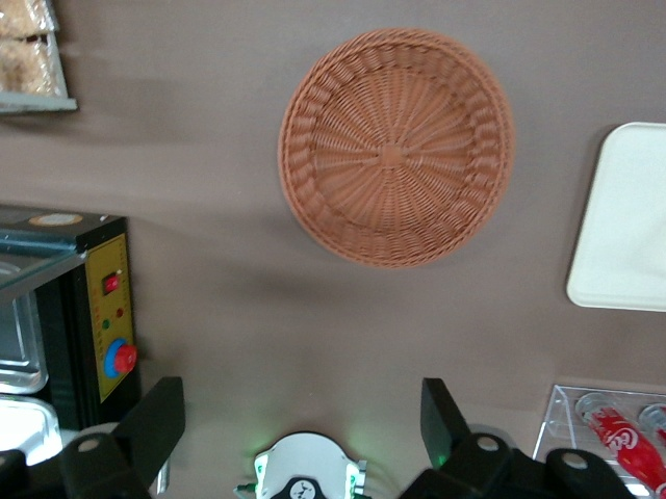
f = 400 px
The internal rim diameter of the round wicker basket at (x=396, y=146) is 10.8 in.
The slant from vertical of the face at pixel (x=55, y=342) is 78°.
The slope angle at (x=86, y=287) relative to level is 75°.
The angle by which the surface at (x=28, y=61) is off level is 5°.
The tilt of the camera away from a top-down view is 18°.
